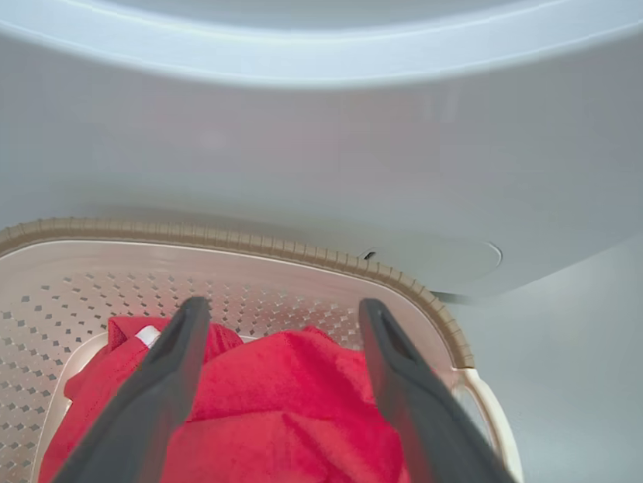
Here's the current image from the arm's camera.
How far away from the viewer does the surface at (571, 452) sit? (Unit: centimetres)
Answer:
34.9cm or so.
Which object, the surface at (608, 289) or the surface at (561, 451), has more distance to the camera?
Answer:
The surface at (608, 289), it's more distant.
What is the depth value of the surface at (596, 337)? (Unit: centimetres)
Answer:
Estimated at 41.3cm.
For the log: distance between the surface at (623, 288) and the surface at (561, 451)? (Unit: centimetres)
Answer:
Roughly 21.7cm.
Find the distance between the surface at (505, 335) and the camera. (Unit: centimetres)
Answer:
Around 38.0cm.
